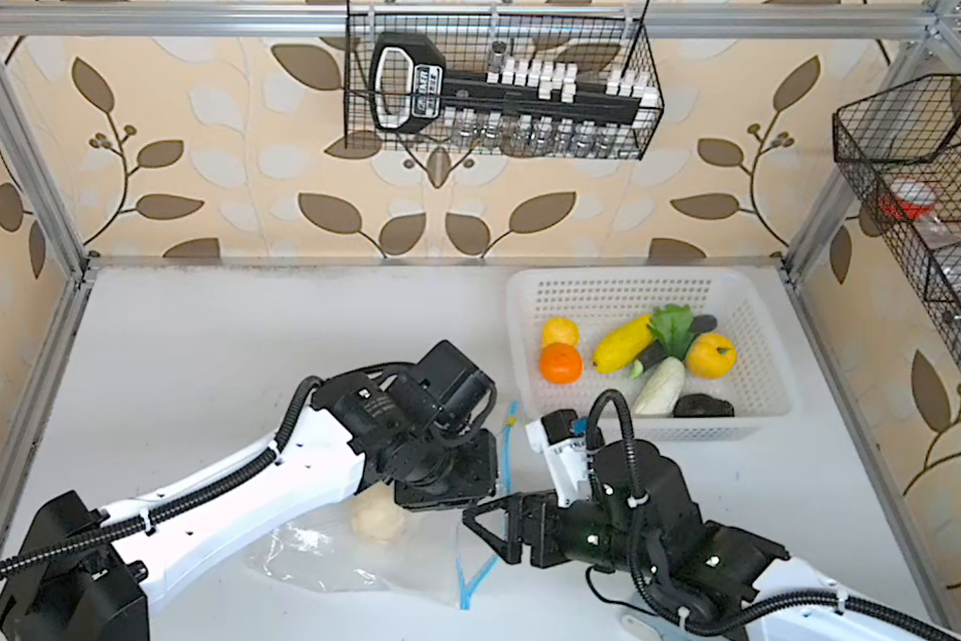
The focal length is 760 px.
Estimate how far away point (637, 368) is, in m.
1.07
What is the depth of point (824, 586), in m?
0.55
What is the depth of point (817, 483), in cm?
98.1
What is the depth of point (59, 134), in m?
1.09
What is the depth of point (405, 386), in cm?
63.1
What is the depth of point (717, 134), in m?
1.09
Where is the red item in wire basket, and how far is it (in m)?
(913, 200), 0.823 m
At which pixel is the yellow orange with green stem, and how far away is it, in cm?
(713, 355), 104.2 cm
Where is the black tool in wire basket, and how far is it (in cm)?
(407, 102), 87.6 cm
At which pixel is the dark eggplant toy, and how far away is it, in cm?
(691, 403), 99.0 cm
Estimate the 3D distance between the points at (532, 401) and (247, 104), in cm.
55.6
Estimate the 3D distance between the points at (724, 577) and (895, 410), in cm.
63.7
